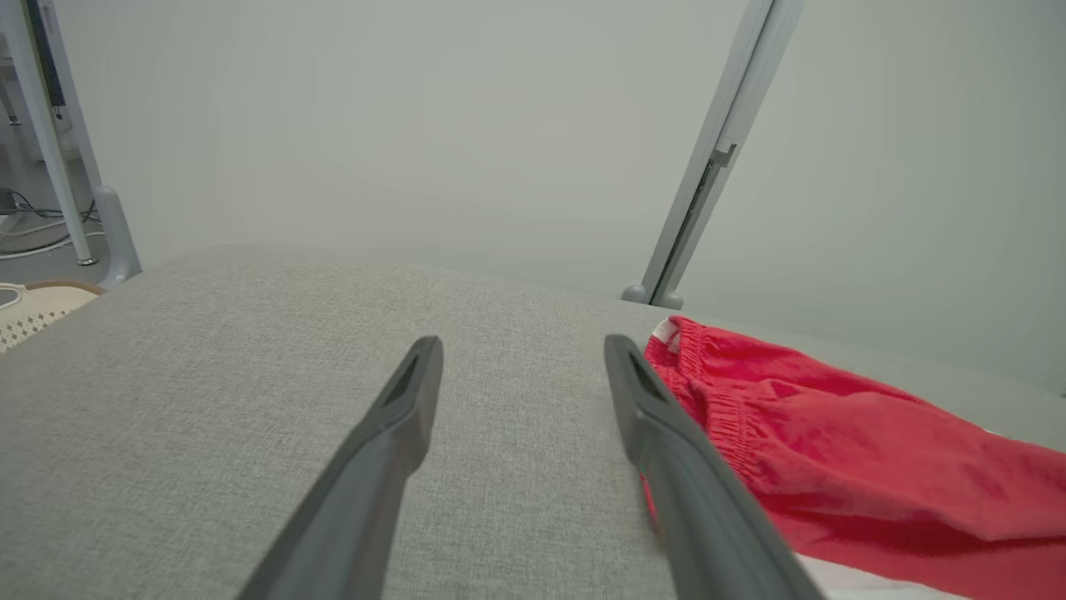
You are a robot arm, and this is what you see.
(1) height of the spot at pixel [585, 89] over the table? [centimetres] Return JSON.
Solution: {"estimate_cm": 16.0}
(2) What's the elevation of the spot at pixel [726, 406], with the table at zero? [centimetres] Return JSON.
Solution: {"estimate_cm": 2.3}
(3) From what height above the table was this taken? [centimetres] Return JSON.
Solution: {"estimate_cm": 17.7}
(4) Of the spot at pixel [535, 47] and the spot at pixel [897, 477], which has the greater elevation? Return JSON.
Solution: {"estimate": "spot at pixel [535, 47]"}
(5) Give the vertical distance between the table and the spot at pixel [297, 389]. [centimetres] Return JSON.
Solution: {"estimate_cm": 0.0}
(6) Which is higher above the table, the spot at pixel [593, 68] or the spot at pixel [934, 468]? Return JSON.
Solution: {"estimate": "spot at pixel [593, 68]"}
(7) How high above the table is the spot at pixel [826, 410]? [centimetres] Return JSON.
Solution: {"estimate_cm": 3.5}
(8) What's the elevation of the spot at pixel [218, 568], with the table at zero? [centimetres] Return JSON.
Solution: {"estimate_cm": 0.0}
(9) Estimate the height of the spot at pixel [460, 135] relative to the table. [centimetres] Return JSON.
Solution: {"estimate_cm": 6.9}
